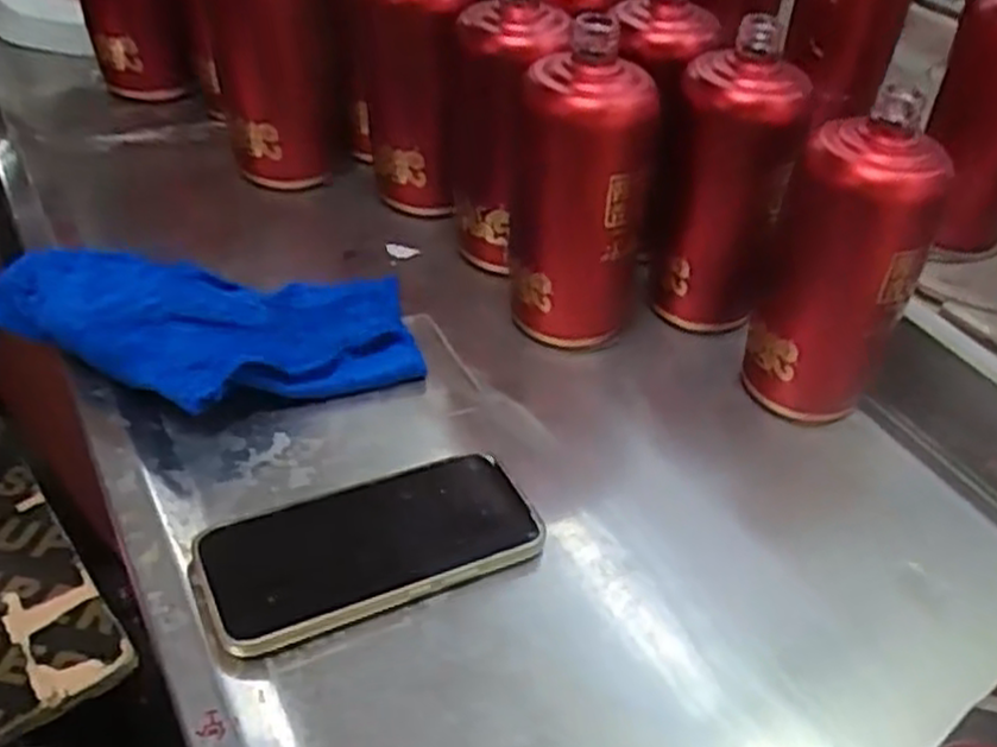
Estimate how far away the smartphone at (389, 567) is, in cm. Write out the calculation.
Edges: (203, 603), (524, 498)
True size parallel to the image plane: about 16.5 cm
Apparent size = sqrt((524 - 203)^2 + (603 - 498)^2) = 338 px
Focal length: about 880 px
Depth = focal length * true size / apparent size = 880 * 16.5 / 338 = 43.0 cm
